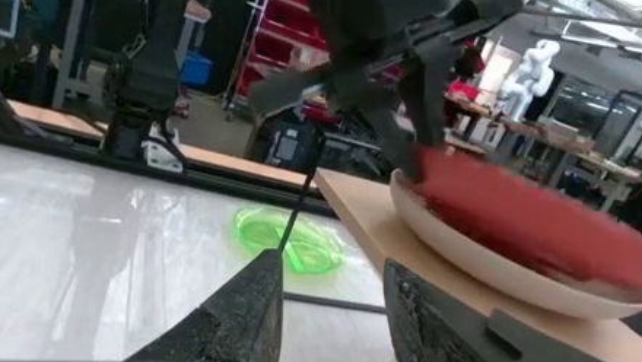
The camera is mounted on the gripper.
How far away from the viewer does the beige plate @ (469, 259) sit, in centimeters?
29.4
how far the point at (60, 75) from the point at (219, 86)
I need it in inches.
62.7
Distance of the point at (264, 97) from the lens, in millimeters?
284
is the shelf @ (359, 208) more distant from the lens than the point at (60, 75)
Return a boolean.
false
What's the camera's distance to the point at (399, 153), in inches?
12.5
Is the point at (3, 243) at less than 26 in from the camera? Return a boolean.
true
